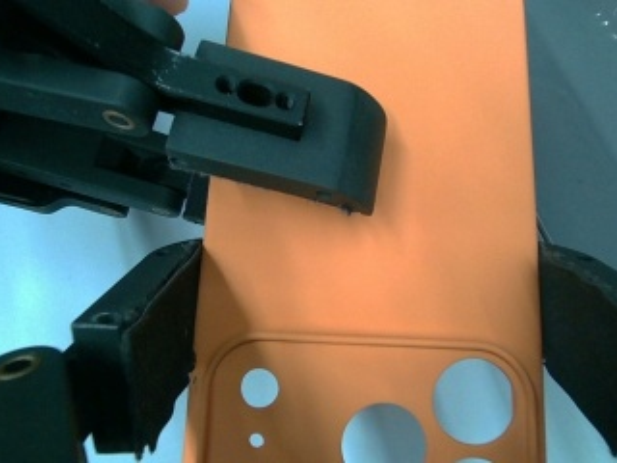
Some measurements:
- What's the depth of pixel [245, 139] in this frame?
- 7.3cm or so.
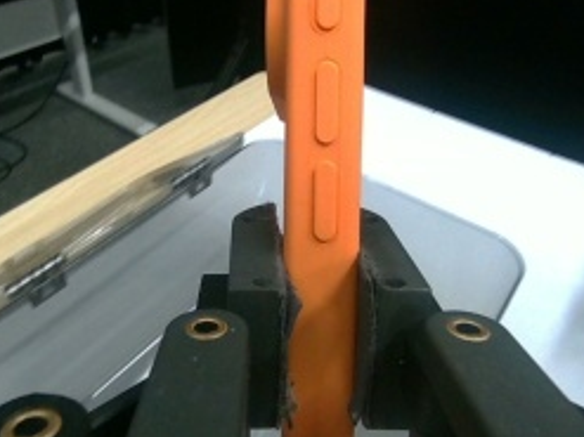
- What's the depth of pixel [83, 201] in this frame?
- 45.1cm or so.
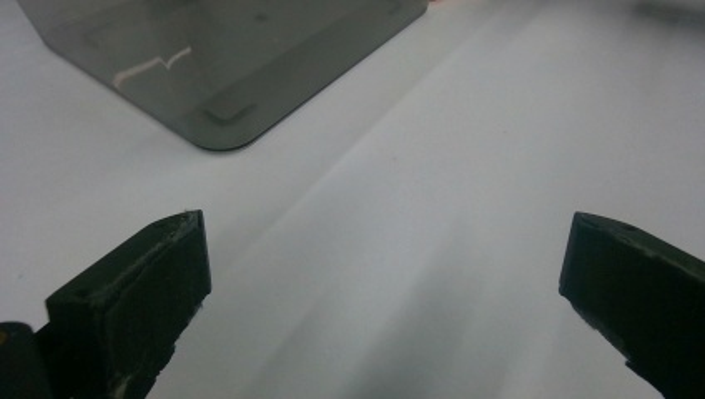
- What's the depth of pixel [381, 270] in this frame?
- 15.6cm or so.
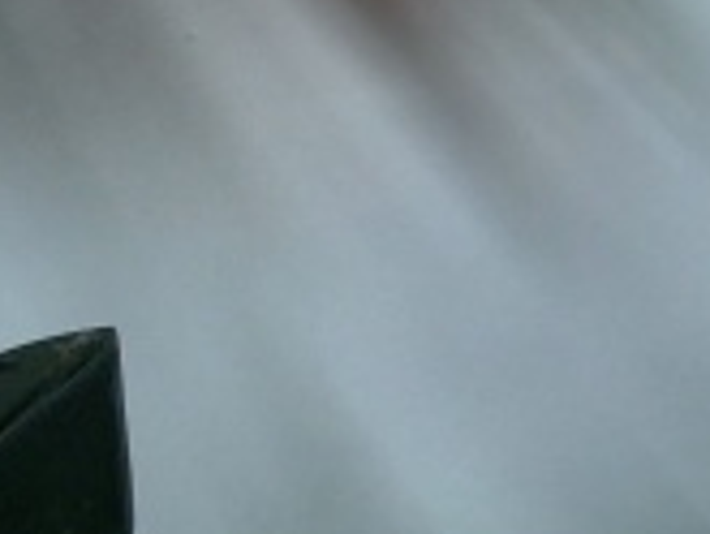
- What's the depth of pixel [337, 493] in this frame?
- 13.9cm or so.
